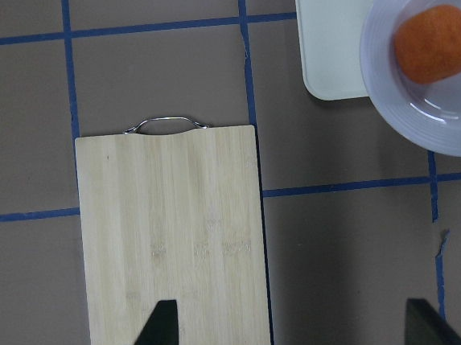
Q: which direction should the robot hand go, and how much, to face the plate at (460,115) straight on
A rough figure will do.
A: Right: 20 centimeters / up: 9 centimeters.
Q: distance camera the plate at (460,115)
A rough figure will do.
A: 40 centimeters.
